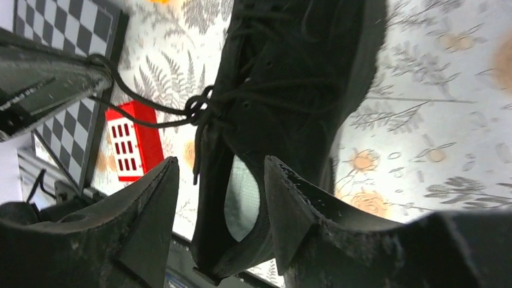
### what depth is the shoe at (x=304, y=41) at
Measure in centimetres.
18

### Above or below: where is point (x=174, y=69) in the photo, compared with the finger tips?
Above.

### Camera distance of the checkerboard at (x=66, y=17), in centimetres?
44

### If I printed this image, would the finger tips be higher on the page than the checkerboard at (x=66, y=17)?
Nope.

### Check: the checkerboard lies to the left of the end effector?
Yep.

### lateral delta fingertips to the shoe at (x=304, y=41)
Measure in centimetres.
right: 5

